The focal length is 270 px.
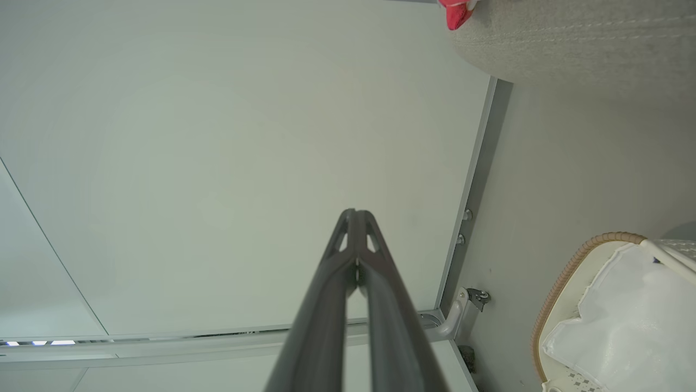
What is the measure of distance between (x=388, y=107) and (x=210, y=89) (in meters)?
0.392

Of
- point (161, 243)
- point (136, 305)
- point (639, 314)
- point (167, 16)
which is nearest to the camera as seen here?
point (639, 314)

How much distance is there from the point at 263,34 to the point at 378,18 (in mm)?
237

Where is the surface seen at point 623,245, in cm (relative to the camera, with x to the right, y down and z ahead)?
(33.0, 6.0, 30.5)

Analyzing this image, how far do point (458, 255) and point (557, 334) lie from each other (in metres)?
0.545

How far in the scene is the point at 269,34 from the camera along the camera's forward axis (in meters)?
0.535

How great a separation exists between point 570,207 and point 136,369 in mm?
1196

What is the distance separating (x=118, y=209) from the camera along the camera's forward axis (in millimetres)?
654

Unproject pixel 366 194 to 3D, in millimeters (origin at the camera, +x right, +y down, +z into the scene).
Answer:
(52, -1, 727)

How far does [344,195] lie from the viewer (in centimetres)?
72.1

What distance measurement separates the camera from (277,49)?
1.798 feet

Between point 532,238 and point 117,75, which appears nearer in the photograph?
point 117,75

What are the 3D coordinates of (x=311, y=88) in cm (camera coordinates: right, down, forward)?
(-7.9, -23.6, 58.9)

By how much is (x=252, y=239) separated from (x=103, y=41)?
1.755 feet

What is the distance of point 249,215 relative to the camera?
0.713 meters

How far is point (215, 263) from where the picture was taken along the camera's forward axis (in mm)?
772

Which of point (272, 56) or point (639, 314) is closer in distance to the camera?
point (639, 314)

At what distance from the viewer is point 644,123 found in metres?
0.377

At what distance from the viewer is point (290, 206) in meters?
0.715

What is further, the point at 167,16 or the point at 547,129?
the point at 547,129

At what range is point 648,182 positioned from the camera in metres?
0.375

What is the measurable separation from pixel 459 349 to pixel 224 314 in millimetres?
787

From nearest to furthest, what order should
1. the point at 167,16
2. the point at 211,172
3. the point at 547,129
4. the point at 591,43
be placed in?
the point at 591,43 < the point at 167,16 < the point at 547,129 < the point at 211,172
